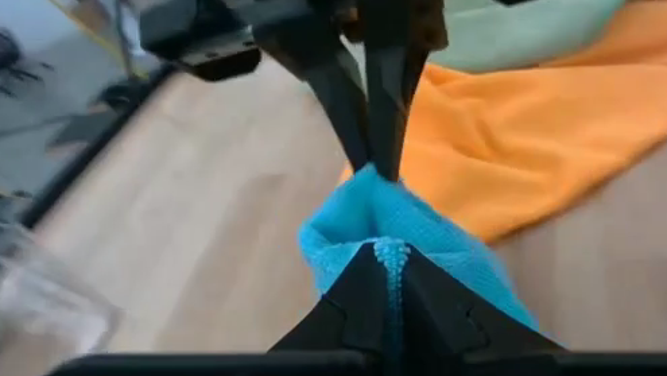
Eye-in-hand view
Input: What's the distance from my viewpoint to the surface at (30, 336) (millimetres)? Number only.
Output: 377
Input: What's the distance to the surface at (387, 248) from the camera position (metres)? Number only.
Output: 0.101
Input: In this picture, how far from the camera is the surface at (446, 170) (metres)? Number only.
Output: 0.294
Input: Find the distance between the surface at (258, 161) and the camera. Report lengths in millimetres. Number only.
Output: 424
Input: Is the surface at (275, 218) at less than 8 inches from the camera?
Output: Nope
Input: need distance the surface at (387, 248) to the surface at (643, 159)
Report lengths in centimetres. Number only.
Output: 22.3
